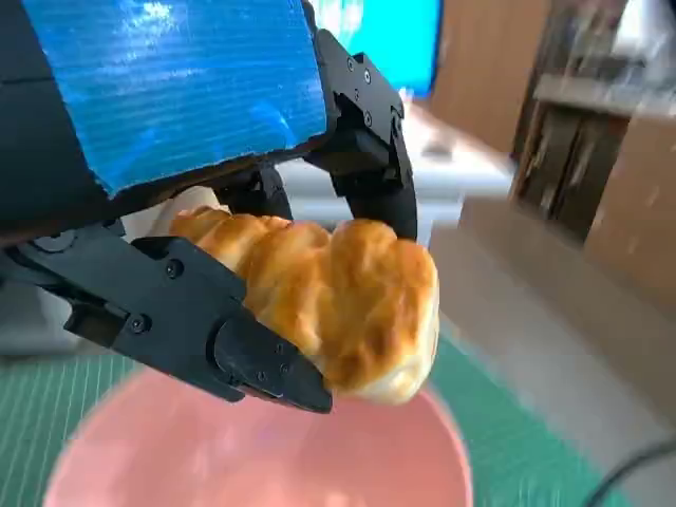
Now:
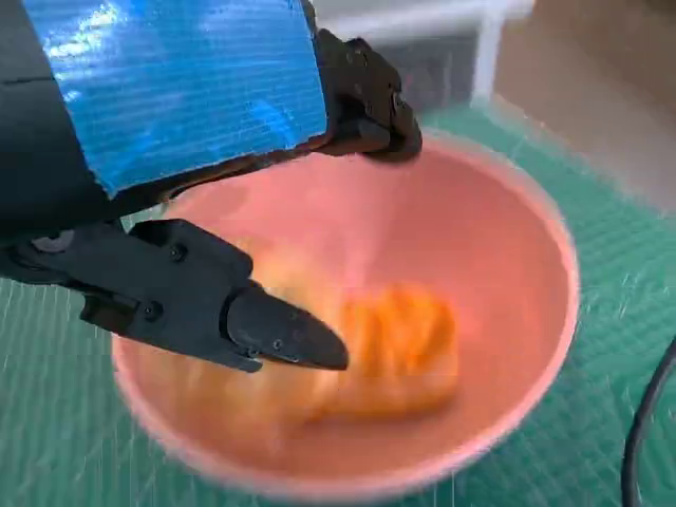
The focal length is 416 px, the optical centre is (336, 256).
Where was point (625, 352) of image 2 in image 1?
out of view
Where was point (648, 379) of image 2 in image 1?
out of view
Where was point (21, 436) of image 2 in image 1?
out of view
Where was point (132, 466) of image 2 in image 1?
out of view
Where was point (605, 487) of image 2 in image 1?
out of view
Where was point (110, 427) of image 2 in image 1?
out of view
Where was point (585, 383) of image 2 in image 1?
out of view
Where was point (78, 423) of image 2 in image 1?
out of view
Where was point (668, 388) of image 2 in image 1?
out of view
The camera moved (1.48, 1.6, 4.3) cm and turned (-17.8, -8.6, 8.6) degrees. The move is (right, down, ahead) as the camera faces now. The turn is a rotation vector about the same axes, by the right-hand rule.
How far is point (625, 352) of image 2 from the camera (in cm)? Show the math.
In image 1: out of view, so can't triangulate
Depth by eye ~ 23.8 cm
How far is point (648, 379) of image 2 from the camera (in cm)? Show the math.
In image 1: out of view, so can't triangulate
Depth by eye ~ 22.6 cm
